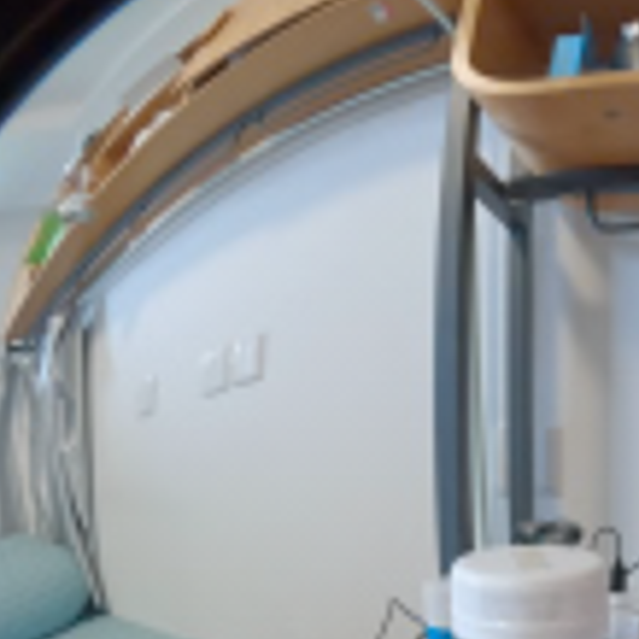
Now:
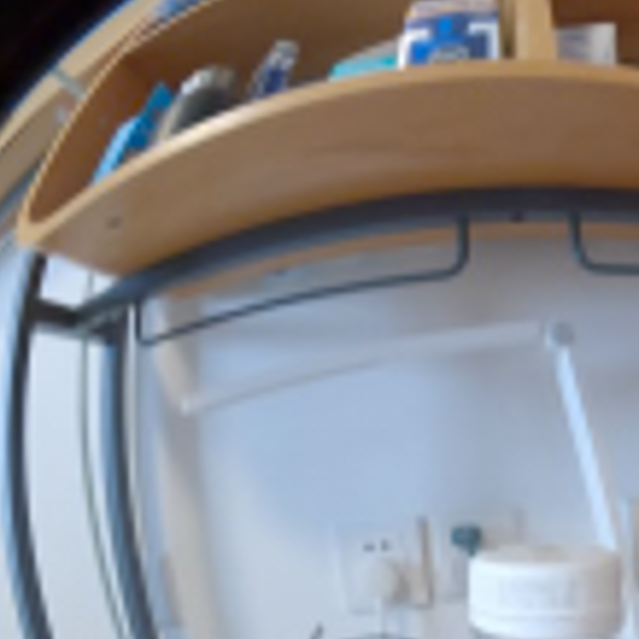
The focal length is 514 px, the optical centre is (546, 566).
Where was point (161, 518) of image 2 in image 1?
[557, 394]
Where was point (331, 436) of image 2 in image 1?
out of view
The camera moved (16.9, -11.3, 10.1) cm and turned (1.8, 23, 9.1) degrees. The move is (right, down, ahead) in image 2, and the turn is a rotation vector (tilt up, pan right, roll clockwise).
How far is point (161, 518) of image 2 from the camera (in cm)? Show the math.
Same point in image 1: (557, 394)
Lens distortion: too large to triangulate
Depth by eye ~ 42.9 cm
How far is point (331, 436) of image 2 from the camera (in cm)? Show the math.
Same point in image 1: out of view, so can't triangulate
Depth by eye ~ 44.2 cm
